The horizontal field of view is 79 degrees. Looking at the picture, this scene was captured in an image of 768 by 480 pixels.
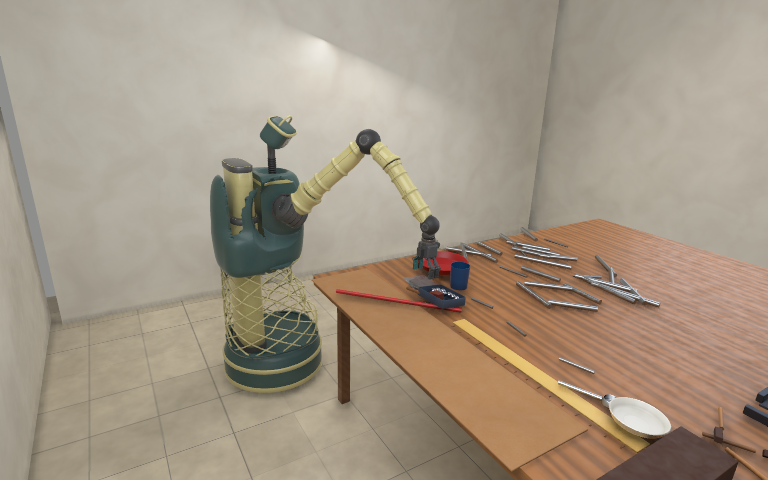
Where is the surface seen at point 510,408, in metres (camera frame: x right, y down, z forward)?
(0.376, 0.501, 1.385)

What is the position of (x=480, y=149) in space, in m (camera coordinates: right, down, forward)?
(0.953, -0.894, 4.596)

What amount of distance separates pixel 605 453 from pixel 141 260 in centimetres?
311.4

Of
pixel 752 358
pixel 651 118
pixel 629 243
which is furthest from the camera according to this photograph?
pixel 651 118

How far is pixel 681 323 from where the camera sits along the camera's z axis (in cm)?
191.5

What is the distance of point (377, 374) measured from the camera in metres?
2.720

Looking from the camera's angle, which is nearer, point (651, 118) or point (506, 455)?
point (506, 455)

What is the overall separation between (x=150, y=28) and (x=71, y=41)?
44.3cm

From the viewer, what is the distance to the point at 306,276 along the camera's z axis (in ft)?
13.127

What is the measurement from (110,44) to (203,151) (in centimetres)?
82.2

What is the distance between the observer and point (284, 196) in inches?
92.40

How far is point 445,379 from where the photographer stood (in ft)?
4.950

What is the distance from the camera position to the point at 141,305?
3.382m

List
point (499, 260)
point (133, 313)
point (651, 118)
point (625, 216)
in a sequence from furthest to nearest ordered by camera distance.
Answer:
1. point (625, 216)
2. point (651, 118)
3. point (133, 313)
4. point (499, 260)

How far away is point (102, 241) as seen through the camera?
123.08 inches

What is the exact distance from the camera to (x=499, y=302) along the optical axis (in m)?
2.050

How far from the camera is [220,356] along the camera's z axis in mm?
2849

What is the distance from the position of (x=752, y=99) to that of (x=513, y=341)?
10.178 feet

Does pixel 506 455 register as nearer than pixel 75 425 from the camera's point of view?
Yes

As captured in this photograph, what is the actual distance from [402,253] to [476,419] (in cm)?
317.4

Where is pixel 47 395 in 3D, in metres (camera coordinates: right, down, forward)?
(-1.786, 0.825, 2.470)

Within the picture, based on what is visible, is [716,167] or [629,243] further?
[716,167]

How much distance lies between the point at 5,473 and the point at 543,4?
5068mm
